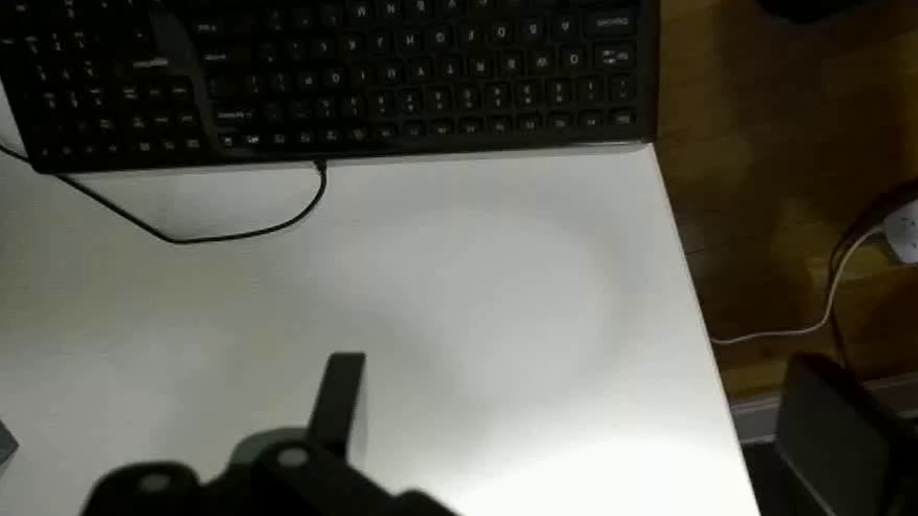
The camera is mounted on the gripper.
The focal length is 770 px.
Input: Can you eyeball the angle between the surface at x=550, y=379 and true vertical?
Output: 90°
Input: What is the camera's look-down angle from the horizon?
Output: 60°
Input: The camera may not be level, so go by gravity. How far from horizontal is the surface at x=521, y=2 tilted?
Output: 3°
